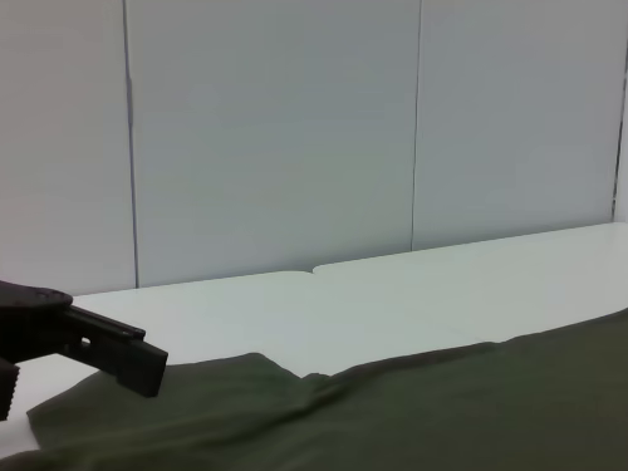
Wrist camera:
Q1. How do the spot at x=391, y=185 and the shirt near x=430, y=437 compare, which is closer to the camera?
A1. The shirt near x=430, y=437.

Q2. How do the spot at x=456, y=285 and the spot at x=170, y=395 compare, which is closer to the camera?
A2. The spot at x=170, y=395.

Q3. How do the spot at x=361, y=238 and the spot at x=10, y=40 compare, which is closer to the camera?
A3. The spot at x=10, y=40.

Q4. How do the spot at x=389, y=89 and the spot at x=229, y=432 compare, which is closer to the camera?
A4. The spot at x=229, y=432.

Q5. Determine the distance from the spot at x=391, y=185 to the shirt near x=430, y=437.
A5. 55.9 centimeters.

Q6. Find the real distance, not the image one, between the spot at x=361, y=238 and the spot at x=10, y=40.
A6. 47.2 centimeters.

